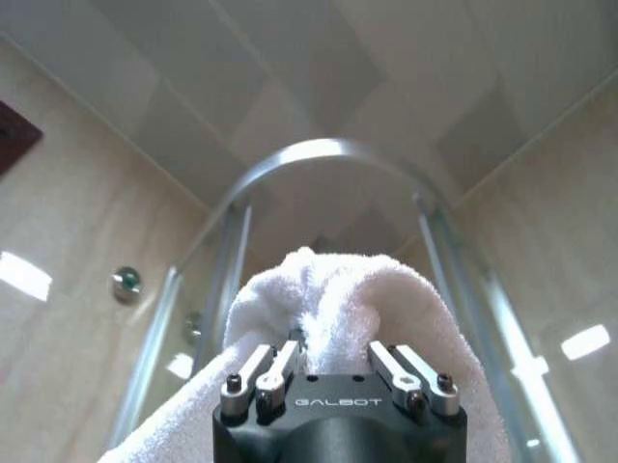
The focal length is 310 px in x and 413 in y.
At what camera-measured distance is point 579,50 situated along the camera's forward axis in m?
1.254

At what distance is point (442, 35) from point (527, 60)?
1.222ft

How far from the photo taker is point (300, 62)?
50.40 inches

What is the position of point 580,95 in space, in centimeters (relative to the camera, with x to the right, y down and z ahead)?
(114.2, -45.5, 133.8)

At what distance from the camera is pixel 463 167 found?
1.525 meters

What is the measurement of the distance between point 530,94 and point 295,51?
1011 millimetres

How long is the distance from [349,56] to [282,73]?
0.916ft

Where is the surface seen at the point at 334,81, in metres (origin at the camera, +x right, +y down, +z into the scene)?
(0.089, -0.491, 1.320)

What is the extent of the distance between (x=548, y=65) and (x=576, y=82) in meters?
0.150

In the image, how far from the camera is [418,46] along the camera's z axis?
1.251 m

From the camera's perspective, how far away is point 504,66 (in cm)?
128.5

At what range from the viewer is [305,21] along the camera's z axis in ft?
3.936

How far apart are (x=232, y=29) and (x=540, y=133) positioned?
1.387m

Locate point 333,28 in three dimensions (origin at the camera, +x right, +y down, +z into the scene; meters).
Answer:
(0.079, -0.608, 1.216)

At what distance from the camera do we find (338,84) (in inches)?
52.22

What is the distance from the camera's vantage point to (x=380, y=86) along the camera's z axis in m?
1.333

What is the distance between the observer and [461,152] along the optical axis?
1487 mm

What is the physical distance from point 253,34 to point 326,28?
0.288m
